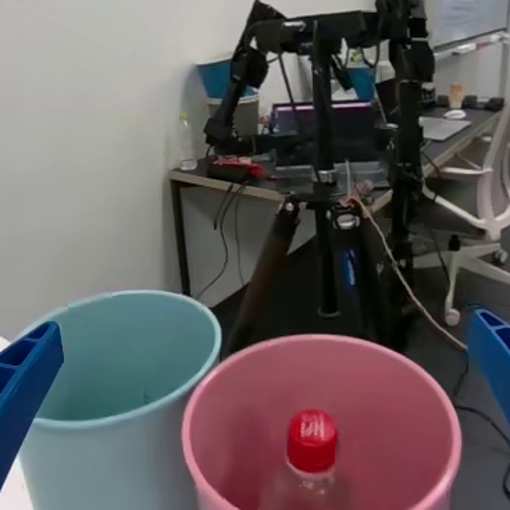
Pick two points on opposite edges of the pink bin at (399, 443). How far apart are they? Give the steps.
Physical size ≈ 13.7 cm
Opposite edges: (193, 476), (453, 476)
Size in pixels = 453 - 193 = 260 px
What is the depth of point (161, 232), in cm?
203.1
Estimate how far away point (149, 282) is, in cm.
202.6
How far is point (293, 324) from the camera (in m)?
2.31
